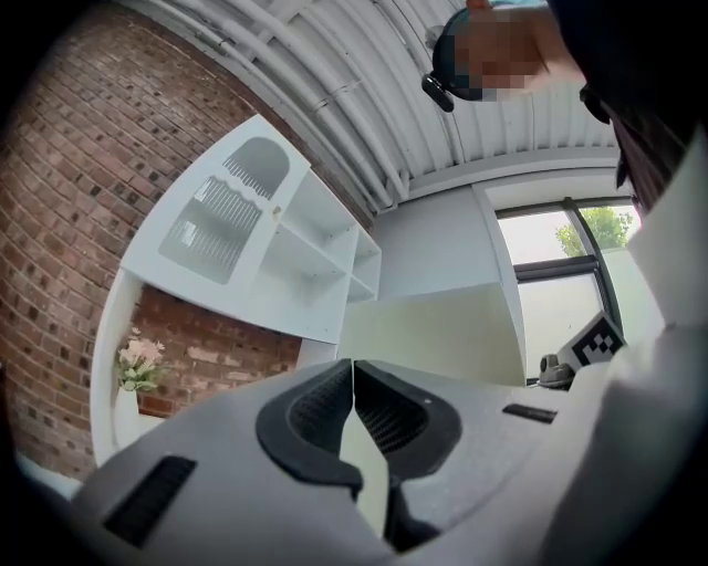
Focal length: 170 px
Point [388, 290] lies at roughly 1370 mm from the camera.
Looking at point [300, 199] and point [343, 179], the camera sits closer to point [300, 199].
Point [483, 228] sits 1116 mm from the camera.
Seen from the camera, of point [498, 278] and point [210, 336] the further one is point [498, 278].
